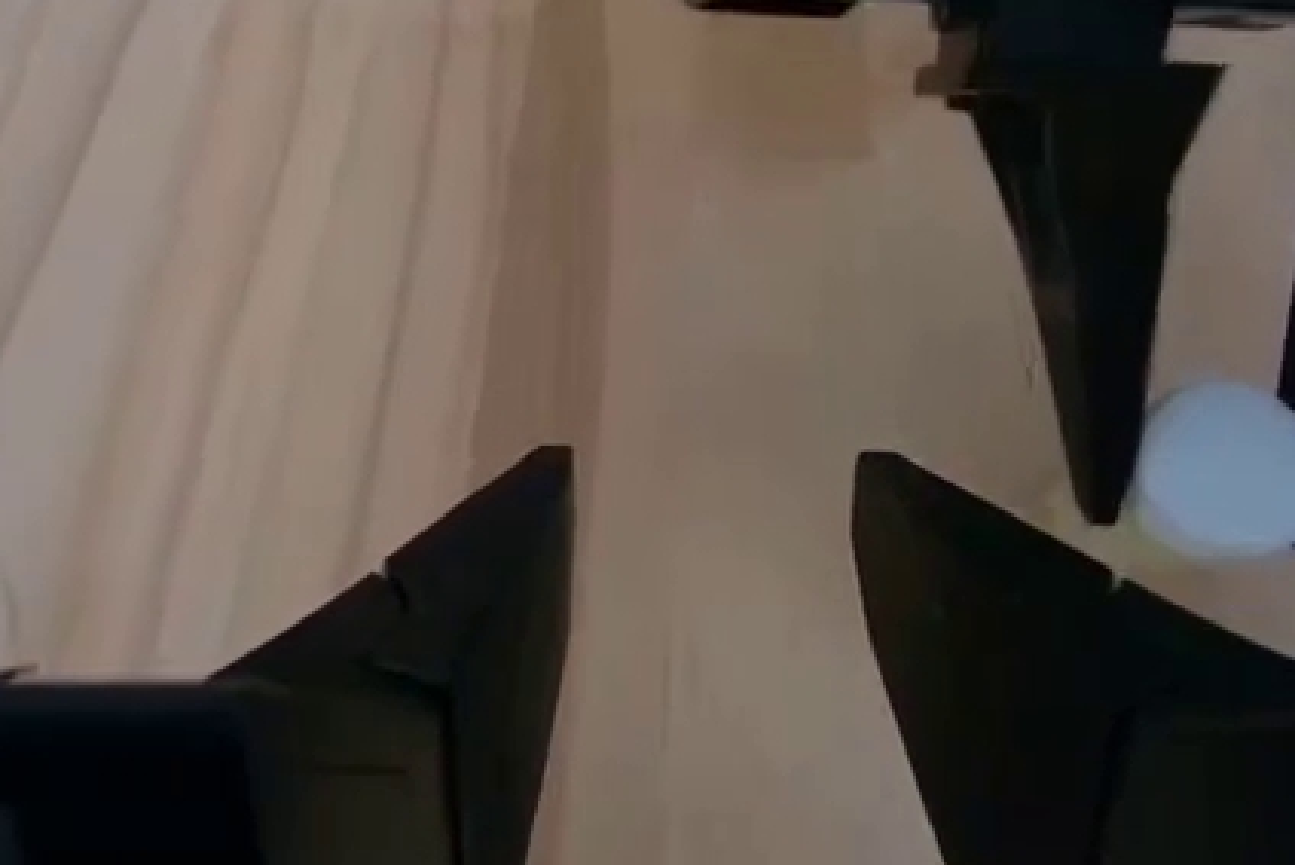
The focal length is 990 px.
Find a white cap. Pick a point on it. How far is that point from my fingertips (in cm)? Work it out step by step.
Where the fingertips would meet: pixel (734, 507), depth ≈ 11.0 cm
White cap: pixel (1229, 493), depth ≈ 14.6 cm
Forward = object depth − fingertip depth = 14.6 − 11.0 = 3.6 cm
Right of the fingertips ≈ 7.7 cm
Down from the fingertips ≈ 0.5 cm
Distance = √(forward² + right² + down²) = √(3.6² + 7.7² + 0.5²) = 8.5 cm
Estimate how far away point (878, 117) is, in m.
0.26
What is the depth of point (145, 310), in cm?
23.4
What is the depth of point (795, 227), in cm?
24.1
